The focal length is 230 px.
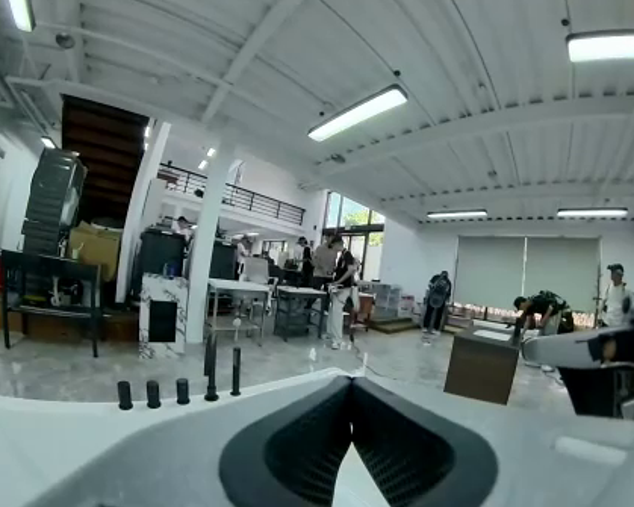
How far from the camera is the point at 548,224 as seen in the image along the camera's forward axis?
364.0cm

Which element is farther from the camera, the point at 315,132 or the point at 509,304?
the point at 509,304

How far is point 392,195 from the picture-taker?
182.12 inches

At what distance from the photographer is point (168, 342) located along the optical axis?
208.4 centimetres

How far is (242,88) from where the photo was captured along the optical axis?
2185mm

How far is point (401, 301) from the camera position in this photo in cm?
541.3

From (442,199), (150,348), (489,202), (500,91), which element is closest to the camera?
(500,91)

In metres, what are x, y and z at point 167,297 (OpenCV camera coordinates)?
(-1.498, 0.418, 2.093)

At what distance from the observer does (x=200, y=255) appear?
267.7 cm

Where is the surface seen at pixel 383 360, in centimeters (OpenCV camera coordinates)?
(87.9, 146.9, 281.7)

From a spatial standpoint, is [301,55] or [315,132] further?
[315,132]

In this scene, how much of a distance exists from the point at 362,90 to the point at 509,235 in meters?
4.817

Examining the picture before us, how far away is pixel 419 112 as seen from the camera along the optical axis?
6.815ft

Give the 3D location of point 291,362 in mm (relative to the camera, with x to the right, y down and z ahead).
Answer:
(-319, 1249, 2481)

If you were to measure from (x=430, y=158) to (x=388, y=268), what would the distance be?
3578 mm

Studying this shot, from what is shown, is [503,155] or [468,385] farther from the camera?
[503,155]

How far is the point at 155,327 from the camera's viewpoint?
2.009 metres

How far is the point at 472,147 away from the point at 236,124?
3.138 m

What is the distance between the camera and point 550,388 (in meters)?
1.650

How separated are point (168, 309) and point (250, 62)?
8.175 ft

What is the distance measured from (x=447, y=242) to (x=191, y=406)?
227.05 inches

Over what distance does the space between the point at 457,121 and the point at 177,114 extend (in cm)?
319.6

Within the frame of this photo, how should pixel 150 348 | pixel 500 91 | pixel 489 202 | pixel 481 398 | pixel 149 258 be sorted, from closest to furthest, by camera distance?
pixel 481 398 < pixel 500 91 < pixel 150 348 < pixel 149 258 < pixel 489 202
